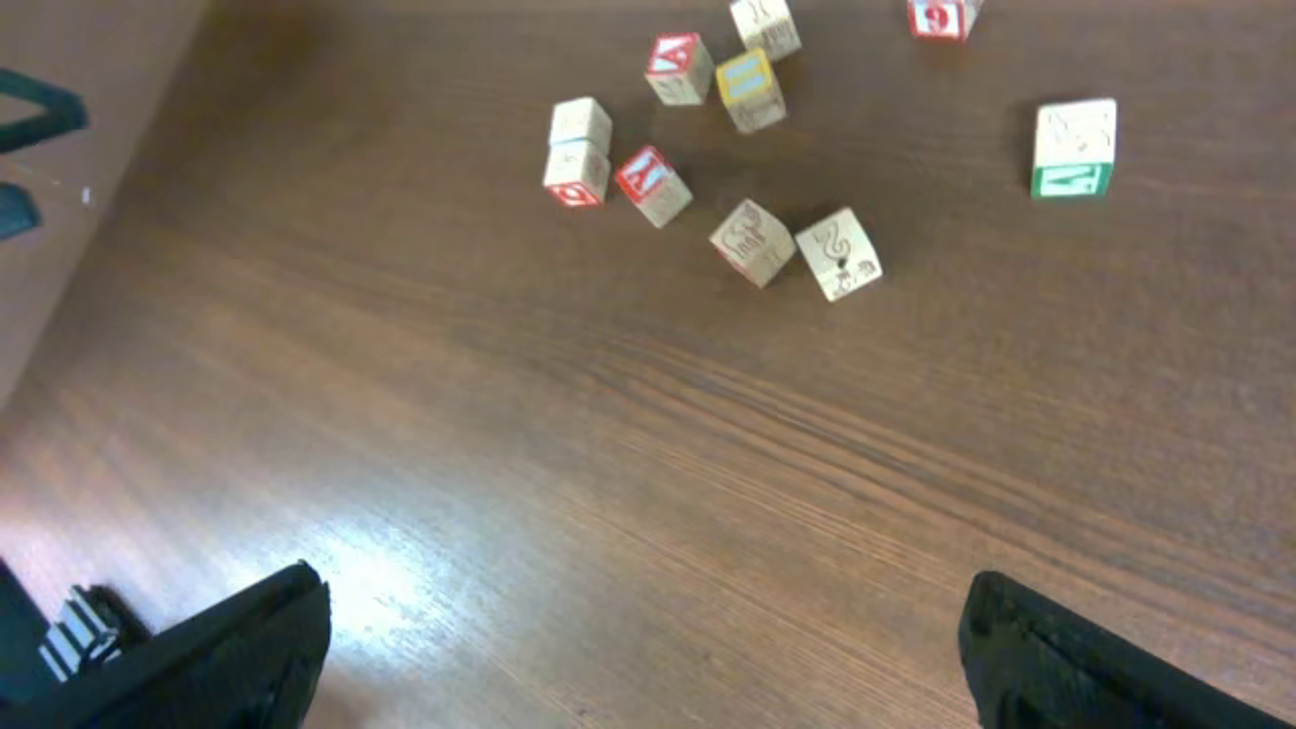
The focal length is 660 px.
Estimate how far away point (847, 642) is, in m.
0.301
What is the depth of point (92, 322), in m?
0.737
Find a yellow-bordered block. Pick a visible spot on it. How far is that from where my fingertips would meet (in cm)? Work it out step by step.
Where the fingertips would meet: at (640, 604), depth ~ 9.5 cm
Yellow-bordered block: at (744, 77), depth ~ 37.9 cm
Forward = object depth - fingertip depth = 37.9 - 9.5 = 28.4 cm
Right of the fingertips ~ 5.9 cm
Down from the fingertips ~ -20.0 cm
Straight-line distance = sqrt(forward**2 + right**2 + down**2) = sqrt(28.4**2 + 5.9**2 + (-20.0)**2) = 35.2 cm
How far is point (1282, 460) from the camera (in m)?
0.250
